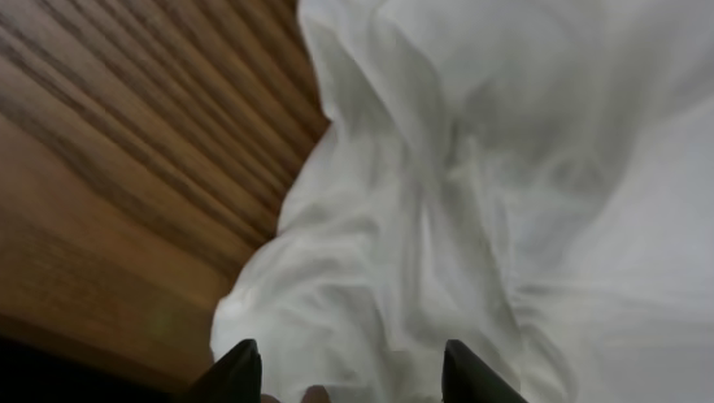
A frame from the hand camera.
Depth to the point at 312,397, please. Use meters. It's about 0.245 m away.
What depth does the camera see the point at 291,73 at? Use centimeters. Approximately 11.8 cm.
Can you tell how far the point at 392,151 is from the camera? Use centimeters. I'd estimate 13.6 cm.
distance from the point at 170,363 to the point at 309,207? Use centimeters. That's roughly 13.0 cm.
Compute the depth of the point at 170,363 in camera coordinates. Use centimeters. That's 21.4 cm.
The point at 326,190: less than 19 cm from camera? yes
